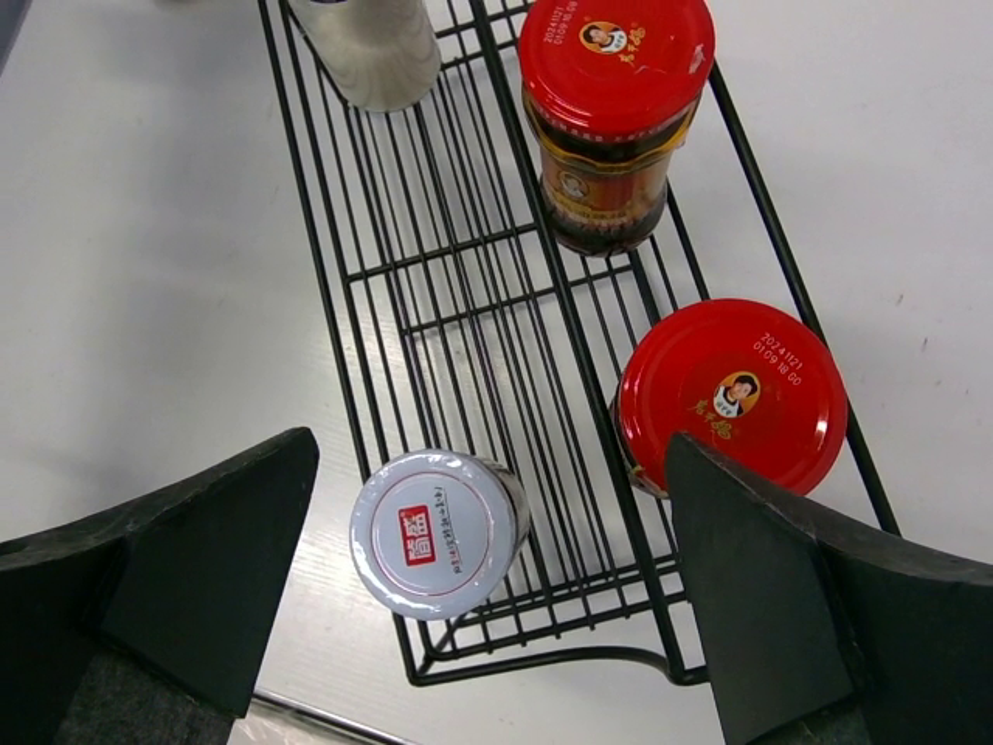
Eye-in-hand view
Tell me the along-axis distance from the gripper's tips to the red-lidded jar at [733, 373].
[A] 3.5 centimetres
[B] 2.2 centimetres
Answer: A
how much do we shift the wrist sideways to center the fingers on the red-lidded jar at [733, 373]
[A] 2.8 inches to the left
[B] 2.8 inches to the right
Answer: B
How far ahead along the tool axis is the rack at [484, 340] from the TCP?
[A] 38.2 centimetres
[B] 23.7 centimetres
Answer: B
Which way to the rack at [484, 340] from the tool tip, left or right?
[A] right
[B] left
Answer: B
